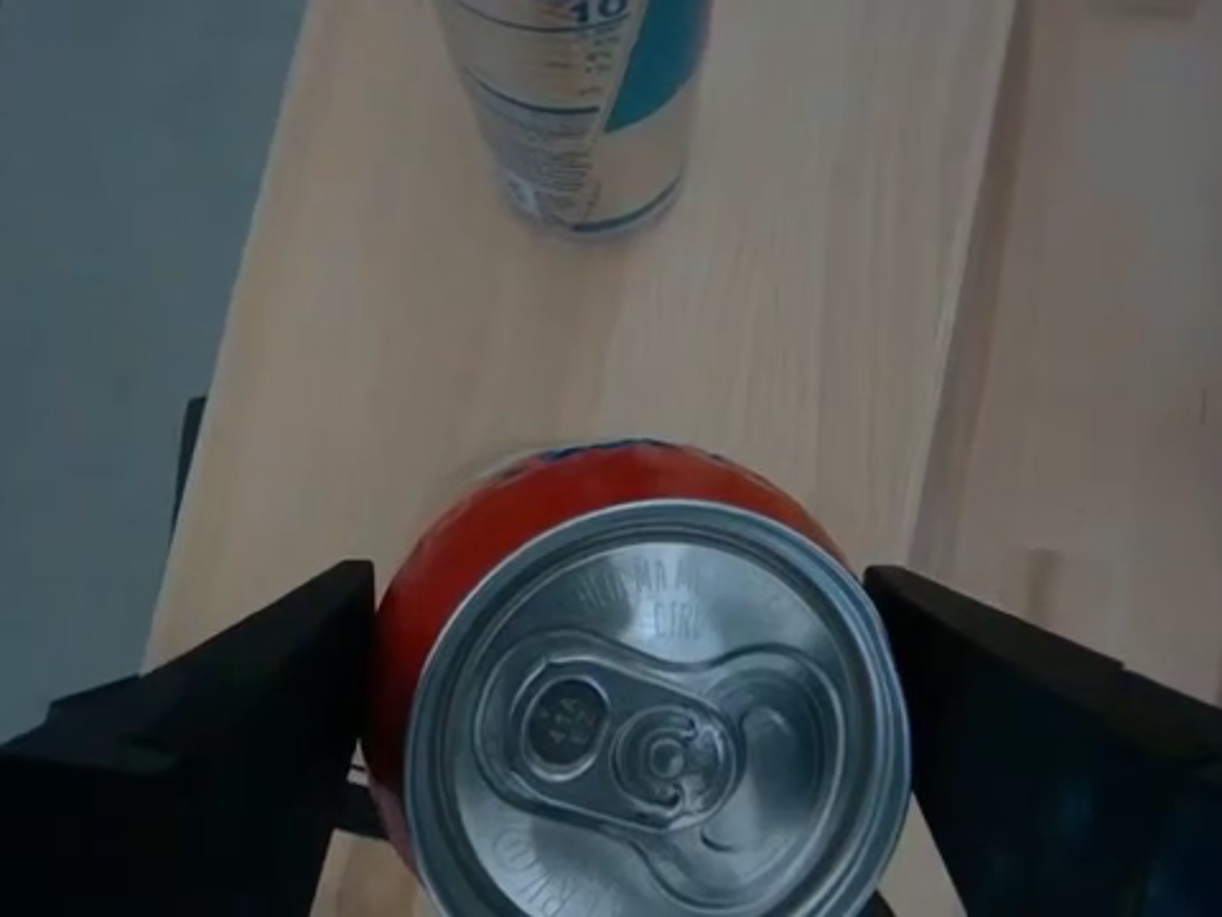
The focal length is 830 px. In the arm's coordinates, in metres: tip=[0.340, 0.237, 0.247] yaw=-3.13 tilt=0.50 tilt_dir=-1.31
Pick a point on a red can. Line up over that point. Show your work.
Red can: pixel (622, 689)
Going straight down, the gripper lands at: (642, 611)
Error right in the image ~ -0.001 m
Error up in the image ~ -0.007 m
Image right, in the arm's axes = (cos(yaw), sin(yaw)) = (cos(-3.13), sin(-3.13)) = (-1.000, -0.012)
Image up, in the arm's axes = (-sin(yaw), cos(yaw)) = (0.012, -1.000)
Move = error right * image right + error up * image up = -0.001 * (-1.000, -0.012) + (-0.007) * (0.012, -1.000) = (0.001, 0.007) m
New position = tip + move = (0.340, 0.237) + (0.001, 0.007) = (0.341, 0.244) m
Length of the move = sqrt(0.001**2 + 0.007**2) = 0.007 m
Lined up already (within 0.02 m)? 0.007 < 0.02, so yes
